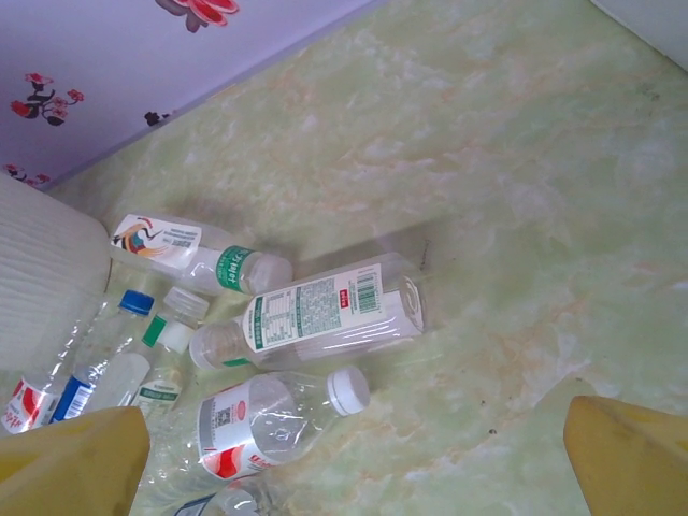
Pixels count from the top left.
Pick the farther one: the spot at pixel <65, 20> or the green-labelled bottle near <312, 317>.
spot at pixel <65, 20>
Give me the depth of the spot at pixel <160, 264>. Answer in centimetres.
39.4
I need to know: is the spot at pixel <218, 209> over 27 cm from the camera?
yes
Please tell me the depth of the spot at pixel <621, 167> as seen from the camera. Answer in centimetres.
28.1
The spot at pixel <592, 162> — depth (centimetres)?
29.2
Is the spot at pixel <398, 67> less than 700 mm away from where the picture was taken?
yes
